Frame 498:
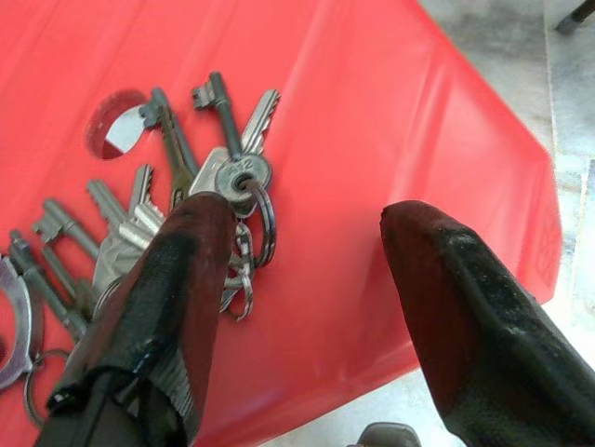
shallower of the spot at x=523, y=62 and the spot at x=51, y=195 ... The spot at x=51, y=195
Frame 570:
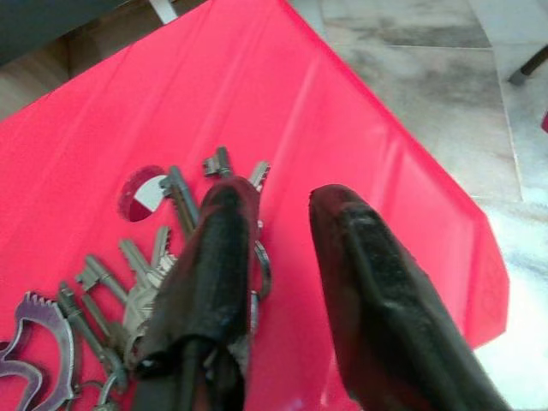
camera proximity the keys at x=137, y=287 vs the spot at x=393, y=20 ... The keys at x=137, y=287
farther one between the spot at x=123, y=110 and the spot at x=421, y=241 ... The spot at x=123, y=110
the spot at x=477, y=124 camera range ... 24.5 in
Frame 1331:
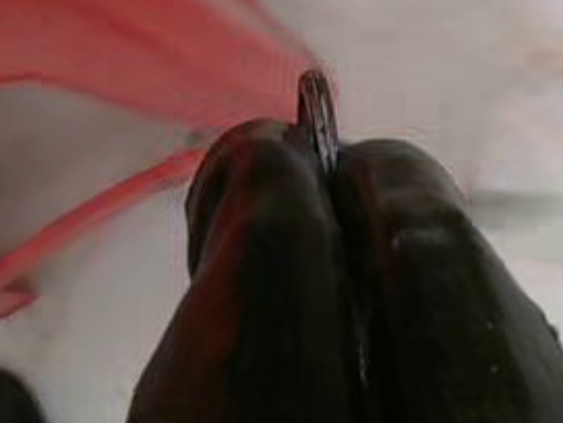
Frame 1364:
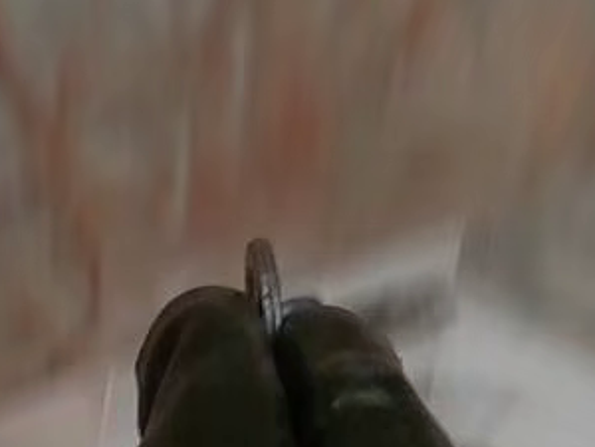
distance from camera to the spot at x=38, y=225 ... 15.6 in
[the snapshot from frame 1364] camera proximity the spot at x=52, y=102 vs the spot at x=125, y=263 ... The spot at x=52, y=102
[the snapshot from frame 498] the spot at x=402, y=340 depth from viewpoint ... 3.9 in
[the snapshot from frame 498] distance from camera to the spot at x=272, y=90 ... 5.2 in
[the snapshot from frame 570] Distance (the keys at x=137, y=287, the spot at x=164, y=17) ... 33.9 in
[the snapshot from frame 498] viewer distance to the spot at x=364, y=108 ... 4.9 in
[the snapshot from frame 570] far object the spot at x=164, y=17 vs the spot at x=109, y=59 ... The spot at x=164, y=17
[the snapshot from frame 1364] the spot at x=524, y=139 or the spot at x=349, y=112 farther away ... The spot at x=524, y=139
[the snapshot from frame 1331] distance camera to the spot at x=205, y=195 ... 3.6 in
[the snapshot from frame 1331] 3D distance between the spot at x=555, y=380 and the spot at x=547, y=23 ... 24.6 in
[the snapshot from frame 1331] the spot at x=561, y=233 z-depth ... 25.3 in
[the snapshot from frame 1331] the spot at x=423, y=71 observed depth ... 25.6 in
